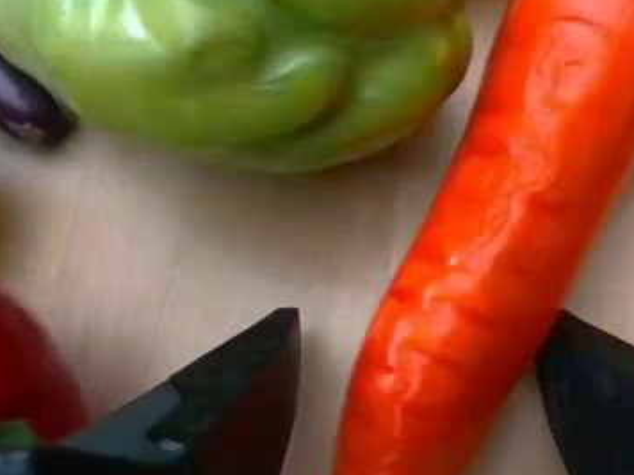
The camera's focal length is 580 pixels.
How far away does the carrot located at x=544, y=177 sit from the point where this was shot?
a: 8.6 centimeters
b: 17.3 centimeters
-> a
How far away does the surface at x=161, y=338 sit from the point where this was shot?
a: 116.8 centimeters
b: 54.7 centimeters
c: 12.0 centimeters
d: 25.6 centimeters
-> c
How far away does the surface at x=162, y=91 sit from the point where this was shot?
a: 2.2 centimeters
b: 1.1 centimeters
c: 8.5 centimeters
d: 4.3 centimeters
-> c
How far away does the surface at x=136, y=230 sit from the point where this was shot?
a: 8.6 centimeters
b: 13.0 centimeters
-> b
How far away does the surface at x=440, y=216 sit from the point where this was shot?
a: 9.3 centimeters
b: 5.4 centimeters
-> a
How far away does the surface at x=264, y=93 sit from the point where this was shot?
a: 8.8 centimeters
b: 26.9 centimeters
c: 5.0 centimeters
d: 15.4 centimeters
-> a
